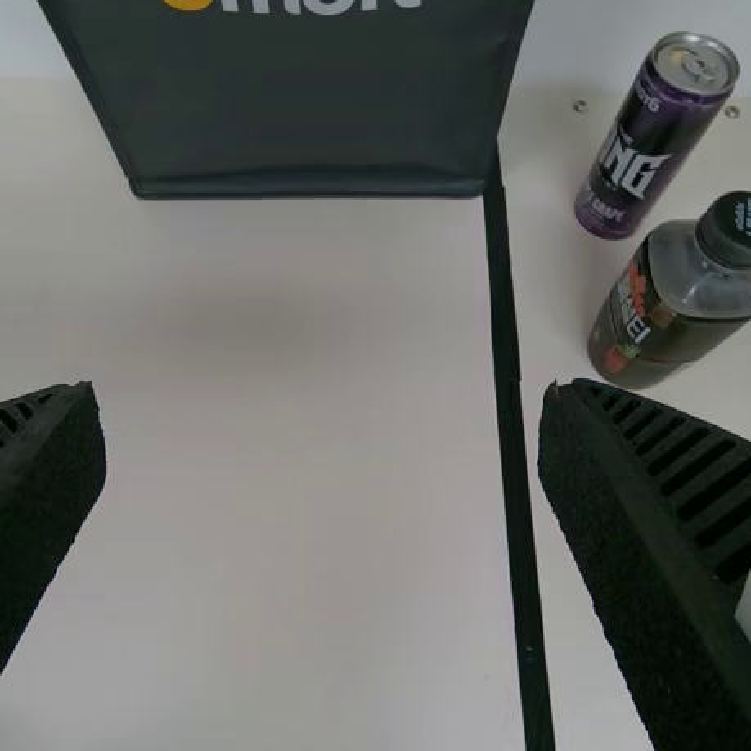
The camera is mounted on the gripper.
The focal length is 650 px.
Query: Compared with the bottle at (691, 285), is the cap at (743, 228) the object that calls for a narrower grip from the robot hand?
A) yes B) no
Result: A) yes
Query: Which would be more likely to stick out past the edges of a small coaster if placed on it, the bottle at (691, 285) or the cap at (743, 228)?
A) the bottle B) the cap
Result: A) the bottle
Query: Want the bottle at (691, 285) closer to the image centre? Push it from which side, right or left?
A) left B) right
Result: B) right
